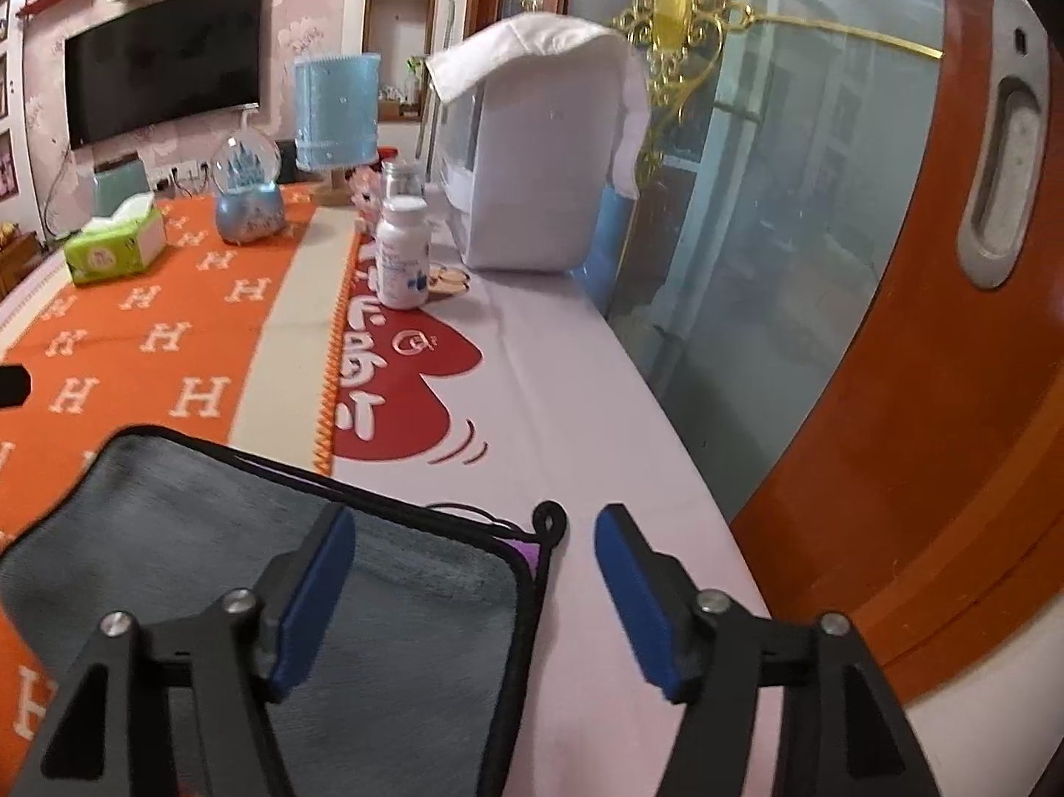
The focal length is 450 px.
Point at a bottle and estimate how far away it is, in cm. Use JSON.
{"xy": [404, 231], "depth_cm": 38.5}
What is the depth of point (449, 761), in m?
0.140
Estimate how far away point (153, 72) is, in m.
1.267
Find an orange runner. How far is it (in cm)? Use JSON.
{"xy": [161, 345], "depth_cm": 35.5}
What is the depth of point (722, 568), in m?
0.242
